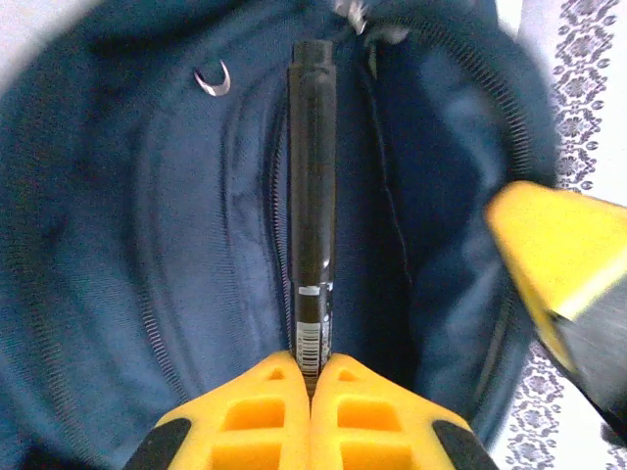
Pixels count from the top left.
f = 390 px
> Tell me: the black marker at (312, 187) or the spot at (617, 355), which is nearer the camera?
The black marker at (312, 187).
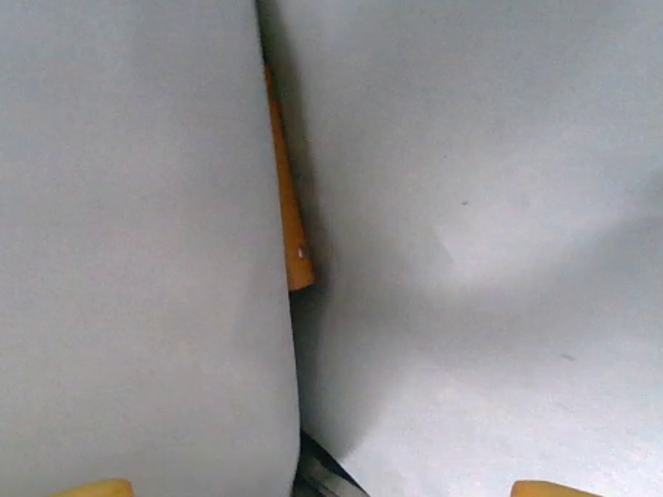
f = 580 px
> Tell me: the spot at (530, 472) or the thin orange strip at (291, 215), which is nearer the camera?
The spot at (530, 472).
